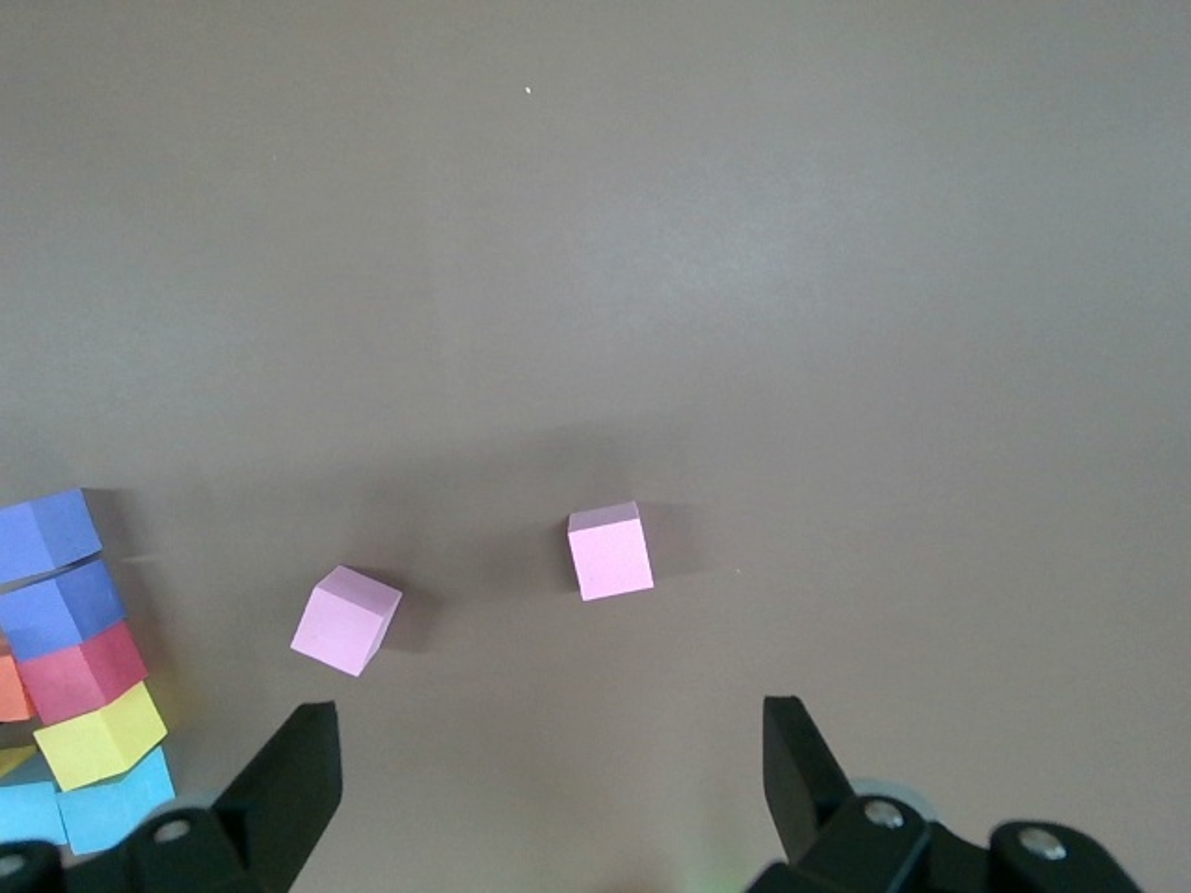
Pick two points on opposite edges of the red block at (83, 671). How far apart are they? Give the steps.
Actual span ≈ 5.7 cm
Edge pixels: (73, 647), (98, 707)
Span in pixels = √((98 - 73)² + (707 - 647)²) = 65 px
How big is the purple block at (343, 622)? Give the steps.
Actual span ≈ 7.7 cm
Edge pixels: (326, 662), (364, 577)
Span in pixels = √((364 - 326)² + (662 - 577)²) = 93 px
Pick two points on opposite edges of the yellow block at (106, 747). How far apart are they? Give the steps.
Actual span ≈ 5.8 cm
Edge pixels: (91, 713), (118, 772)
Span in pixels = √((118 - 91)² + (772 - 713)²) = 65 px
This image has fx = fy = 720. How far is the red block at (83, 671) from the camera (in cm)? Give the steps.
Distance = focal length · actual span / span in pixels = 720 · 5.7 / 65 = 63.1 cm
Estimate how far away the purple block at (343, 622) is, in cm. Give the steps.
Distance = focal length · actual span / span in pixels = 720 · 7.7 / 93 = 59.6 cm
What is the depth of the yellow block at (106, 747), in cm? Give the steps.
Distance = focal length · actual span / span in pixels = 720 · 5.8 / 65 = 64.2 cm
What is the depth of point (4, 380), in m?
0.632
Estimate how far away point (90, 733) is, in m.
0.617
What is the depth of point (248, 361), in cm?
62.8
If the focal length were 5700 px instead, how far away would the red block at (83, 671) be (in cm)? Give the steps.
Distance = focal length · actual span / span in pixels = 5700 · 5.7 / 65 = 499.8 cm
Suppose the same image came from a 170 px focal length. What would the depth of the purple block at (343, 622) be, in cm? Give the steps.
Distance = focal length · actual span / span in pixels = 170 · 7.7 / 93 = 14.1 cm
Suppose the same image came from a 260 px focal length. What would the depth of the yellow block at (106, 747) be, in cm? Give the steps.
Distance = focal length · actual span / span in pixels = 260 · 5.8 / 65 = 23.2 cm
